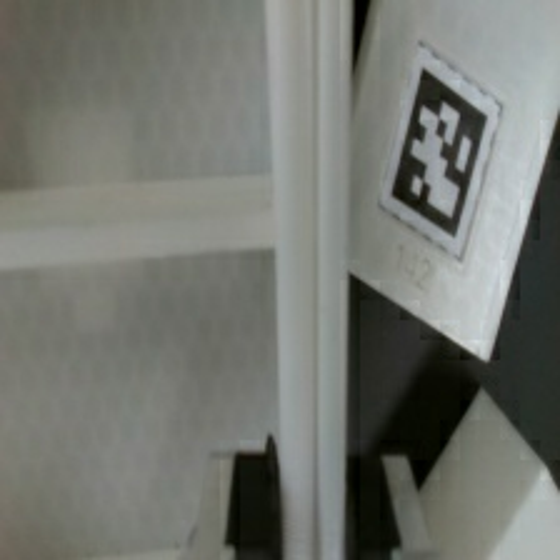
### The tag at x=438, y=156 is less than 200 mm from camera, true? Answer yes or no.
yes

### The spot at x=18, y=173 — depth? Report lengths in millimetres. A rough figure will do. Number only.
84

### Kindly provide the distance between the spot at x=358, y=98 and the spot at x=463, y=338. Report lengths in millimetres. A rough figure will do. Number only.
54

### Taking depth into account, what's the distance between the spot at x=466, y=321 and the spot at x=401, y=33? Report lengths in millimetres. A rough figure will do. Number only.
54

